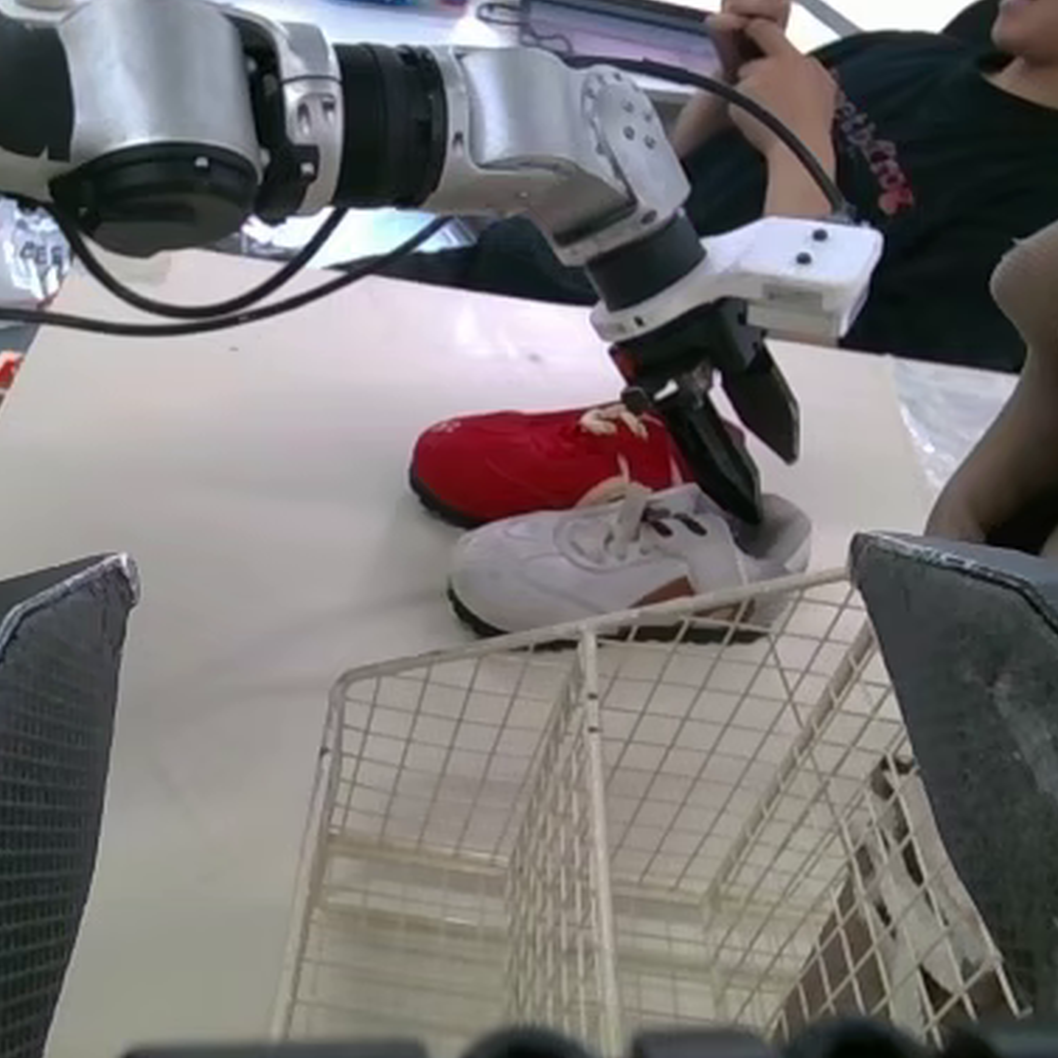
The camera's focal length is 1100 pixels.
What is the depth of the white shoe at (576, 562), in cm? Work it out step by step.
Actual span ≈ 16.0 cm
Endpoints: (449, 588), (807, 516)
Span in the image = √((807 - 449)² + (588 - 516)²) = 365 px
Depth = focal length × actual span / span in the image = 1100 × 16.0 / 365 = 48.2 cm
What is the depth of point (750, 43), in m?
1.019
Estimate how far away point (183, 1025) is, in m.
0.329
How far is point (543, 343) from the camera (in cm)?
67.9
